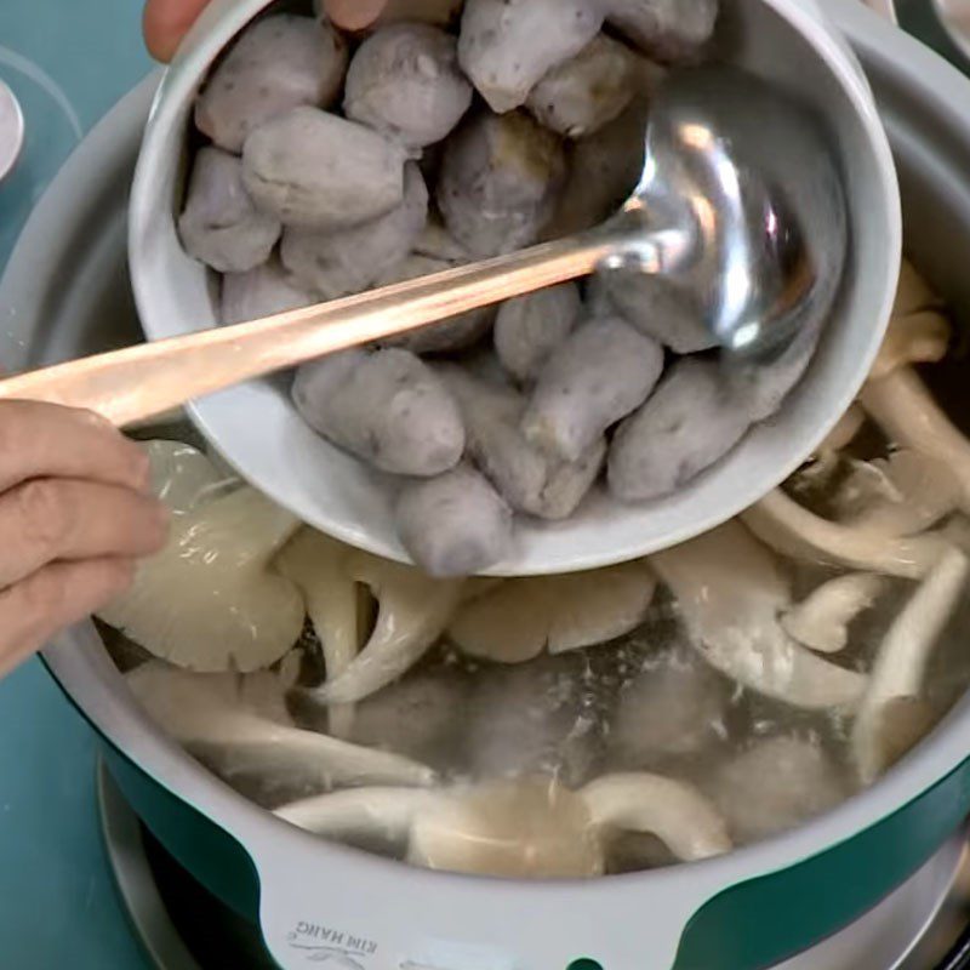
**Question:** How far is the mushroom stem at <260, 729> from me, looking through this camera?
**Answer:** roughly 23.4 in

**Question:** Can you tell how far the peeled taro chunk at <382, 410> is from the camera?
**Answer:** roughly 22.2 in

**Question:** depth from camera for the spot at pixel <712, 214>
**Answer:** roughly 23.2 in

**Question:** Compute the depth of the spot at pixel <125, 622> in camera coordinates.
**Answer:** roughly 23.4 in

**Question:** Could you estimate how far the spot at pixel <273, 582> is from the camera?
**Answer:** roughly 24.3 in

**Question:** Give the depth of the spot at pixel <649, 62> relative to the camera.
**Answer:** roughly 23.2 in

